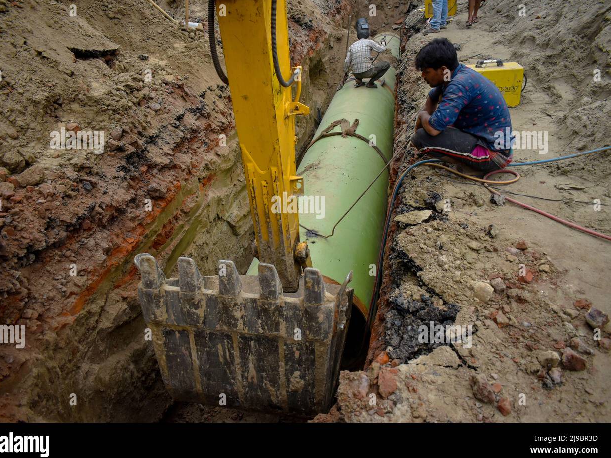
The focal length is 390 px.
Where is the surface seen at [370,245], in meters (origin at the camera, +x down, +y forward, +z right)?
(0.18, 4.43, 0.72)

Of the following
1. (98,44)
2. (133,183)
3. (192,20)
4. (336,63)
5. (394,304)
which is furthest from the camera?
(336,63)

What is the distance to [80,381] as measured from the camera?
2.90 meters

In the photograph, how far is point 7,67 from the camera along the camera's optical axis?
11.8 feet

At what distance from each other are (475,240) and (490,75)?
9.79 feet

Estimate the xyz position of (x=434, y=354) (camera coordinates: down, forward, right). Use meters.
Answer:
(0.79, 2.51, 0.81)

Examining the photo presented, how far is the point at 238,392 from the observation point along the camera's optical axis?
293 centimetres

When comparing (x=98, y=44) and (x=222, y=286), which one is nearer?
(x=222, y=286)

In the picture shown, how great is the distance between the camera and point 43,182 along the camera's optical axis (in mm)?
3145

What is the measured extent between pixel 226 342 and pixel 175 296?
487 mm

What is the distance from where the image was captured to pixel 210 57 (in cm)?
537

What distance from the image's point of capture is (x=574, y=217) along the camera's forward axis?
139 inches

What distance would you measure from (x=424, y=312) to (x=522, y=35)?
642 centimetres

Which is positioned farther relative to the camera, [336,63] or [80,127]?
[336,63]

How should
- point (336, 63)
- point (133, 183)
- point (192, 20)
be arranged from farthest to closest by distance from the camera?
point (336, 63) → point (192, 20) → point (133, 183)

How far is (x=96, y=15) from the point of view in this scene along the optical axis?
494 centimetres

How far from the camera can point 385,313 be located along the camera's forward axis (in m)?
3.06

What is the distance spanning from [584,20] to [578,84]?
1261 millimetres

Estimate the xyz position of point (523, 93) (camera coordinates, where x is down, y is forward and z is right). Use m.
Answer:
(-1.94, 5.70, 3.11)

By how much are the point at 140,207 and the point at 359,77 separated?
517 centimetres

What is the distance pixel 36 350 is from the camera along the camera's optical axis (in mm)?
2643

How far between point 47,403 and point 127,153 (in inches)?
85.1
